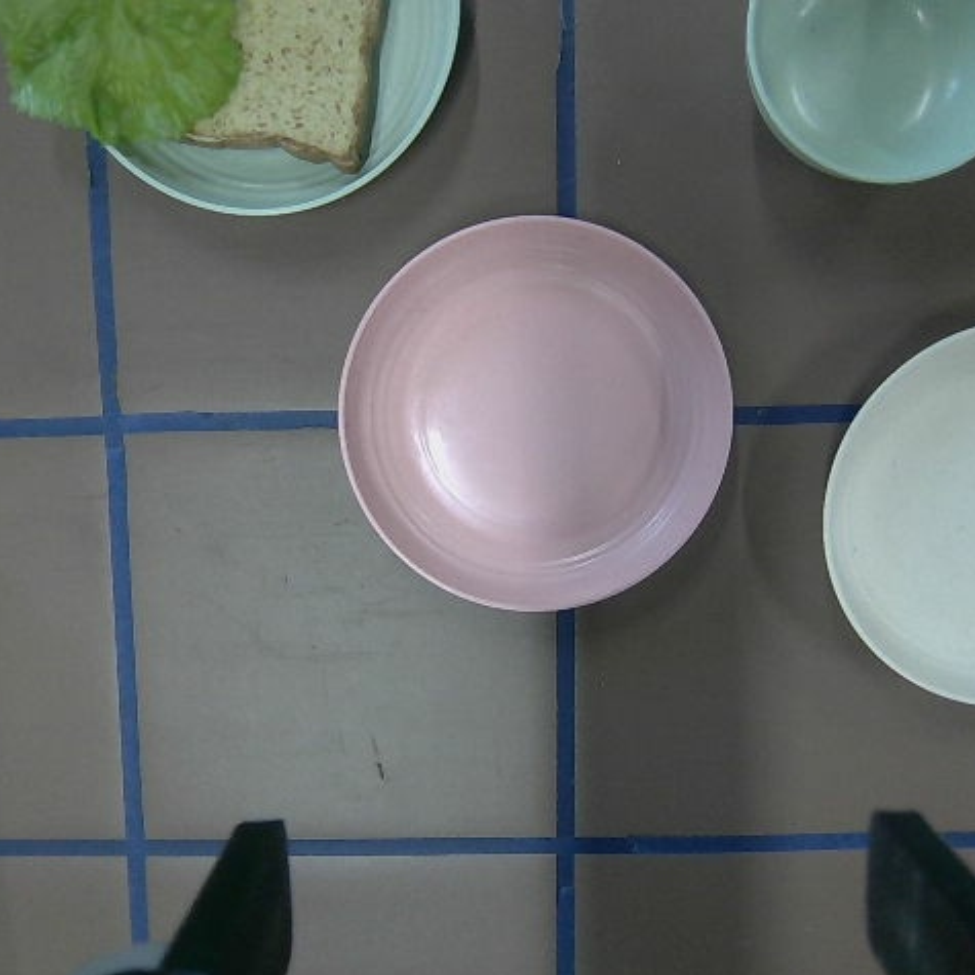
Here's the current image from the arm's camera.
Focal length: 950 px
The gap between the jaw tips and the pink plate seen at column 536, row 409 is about 36.3 cm.
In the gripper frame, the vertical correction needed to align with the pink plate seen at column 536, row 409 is 6.6 cm up.
